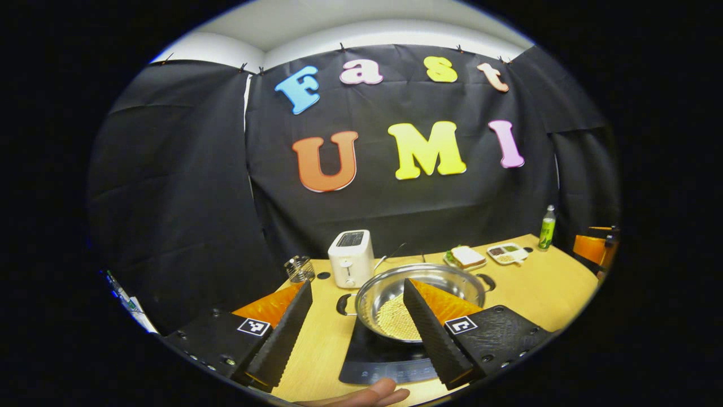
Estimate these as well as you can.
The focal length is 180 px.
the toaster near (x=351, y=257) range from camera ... 0.486 metres
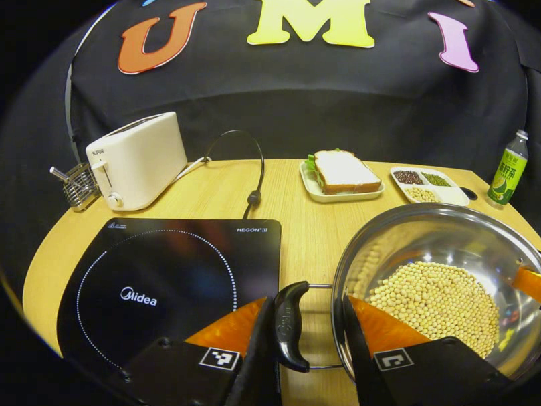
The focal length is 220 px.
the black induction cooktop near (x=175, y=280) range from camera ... 0.174 metres
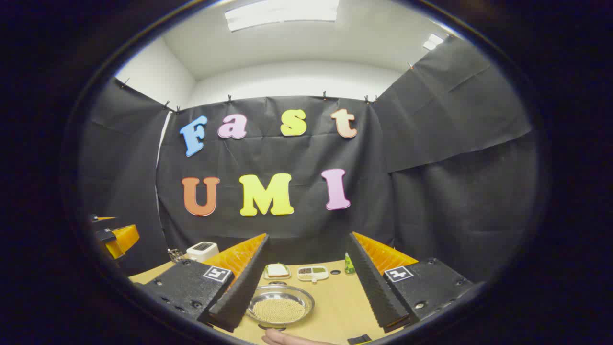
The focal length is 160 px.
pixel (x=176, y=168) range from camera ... 0.830 metres
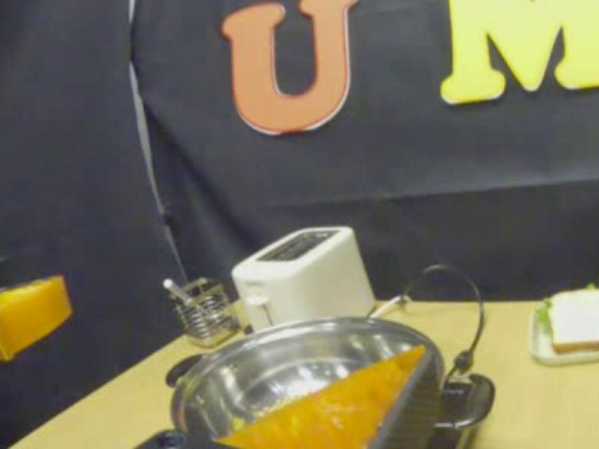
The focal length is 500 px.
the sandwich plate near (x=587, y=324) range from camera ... 0.538 metres
